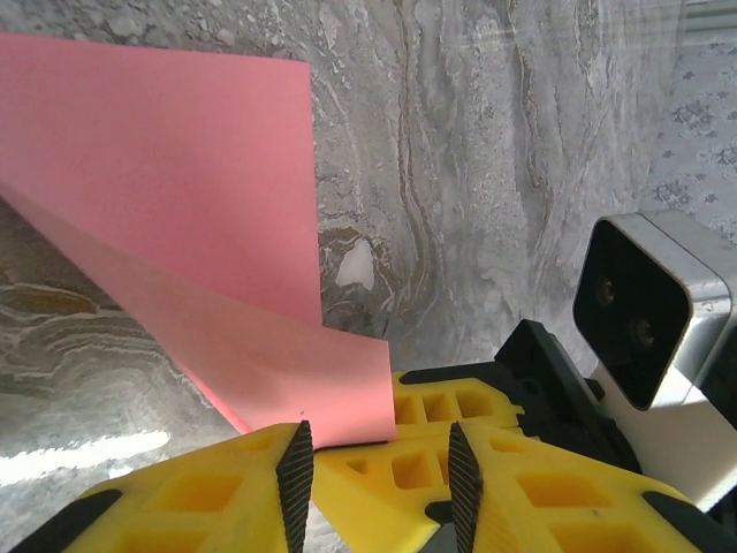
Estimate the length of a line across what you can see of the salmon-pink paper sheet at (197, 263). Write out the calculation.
Actual size ≈ 7.8 cm
Opposite edges: (197, 53), (197, 383)
Size in pixels = 383 − 53 = 330 px
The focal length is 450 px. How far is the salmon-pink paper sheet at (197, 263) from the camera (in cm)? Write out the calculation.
Distance = focal length × actual size / size in pixels = 450 × 7.8 / 330 = 10.6 cm
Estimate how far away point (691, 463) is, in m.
0.122
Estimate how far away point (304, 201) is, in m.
0.133
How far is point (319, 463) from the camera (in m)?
0.126
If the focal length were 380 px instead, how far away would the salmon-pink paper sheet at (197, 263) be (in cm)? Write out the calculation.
Distance = focal length × actual size / size in pixels = 380 × 7.8 / 330 = 9.0 cm
